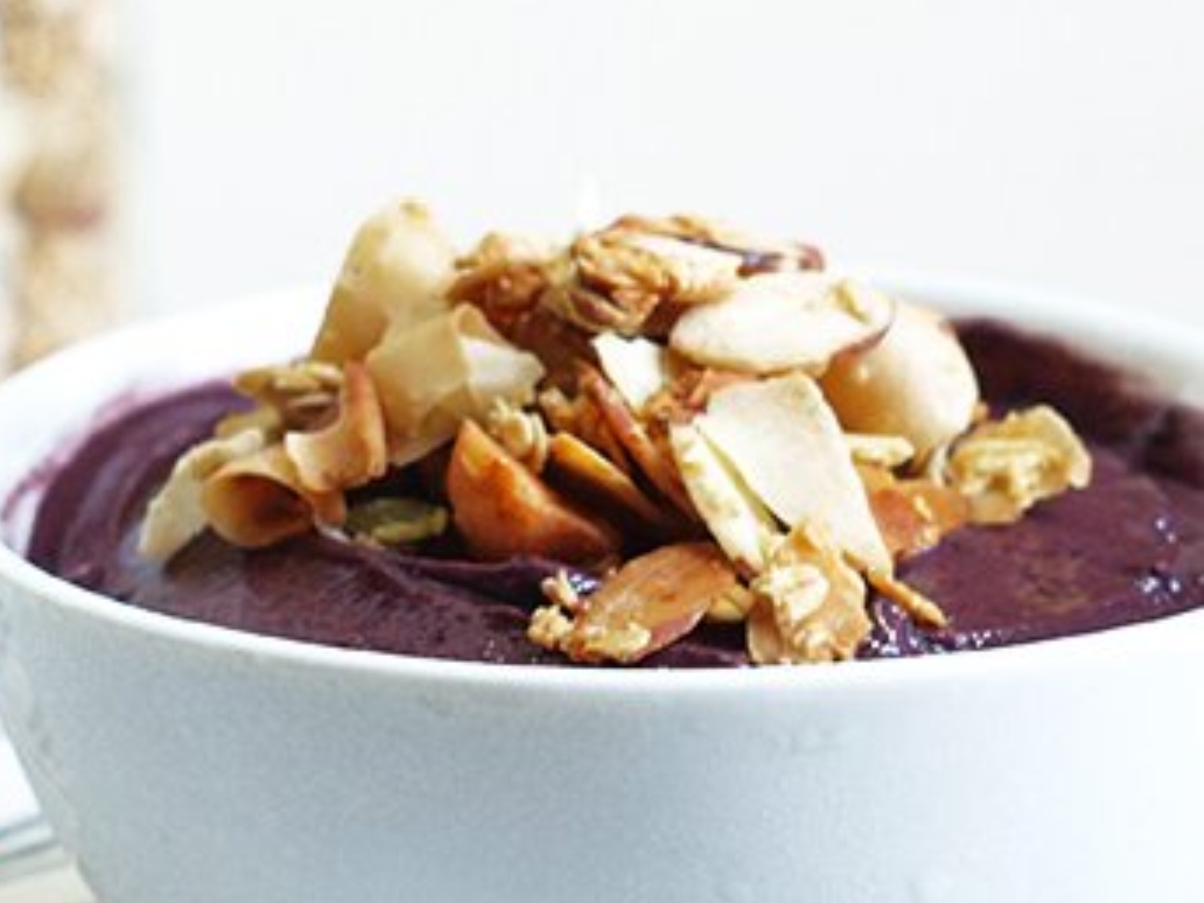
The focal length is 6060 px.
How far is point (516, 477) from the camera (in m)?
0.575
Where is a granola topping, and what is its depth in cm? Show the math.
Position in the image: (631, 435)
Edge pixels: (190, 449), (1086, 463)
Size in the image = sqrt((1086 - 190)^2 + (463 - 449)^2) = 896 px
Actual size ≈ 8.7 cm
Depth = focal length * actual size / size in the image = 6060 * 8.7 / 896 = 58.8 cm
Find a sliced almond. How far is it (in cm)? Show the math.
Position in the image: (782, 323)
Edge pixels: (670, 337), (890, 309)
Size in the image = sqrt((890 - 670)^2 + (337 - 309)^2) = 222 px
Actual size ≈ 2.2 cm
Depth = focal length * actual size / size in the image = 6060 * 2.2 / 222 = 60.1 cm
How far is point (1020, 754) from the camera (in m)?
0.548
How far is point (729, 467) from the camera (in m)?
0.571
